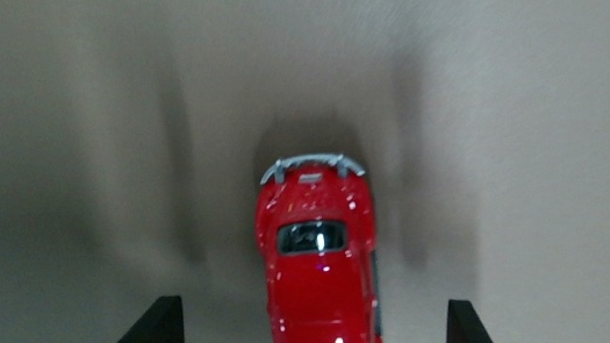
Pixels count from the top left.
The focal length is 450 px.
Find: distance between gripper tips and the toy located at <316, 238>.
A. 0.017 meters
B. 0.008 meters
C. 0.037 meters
C. 0.037 meters
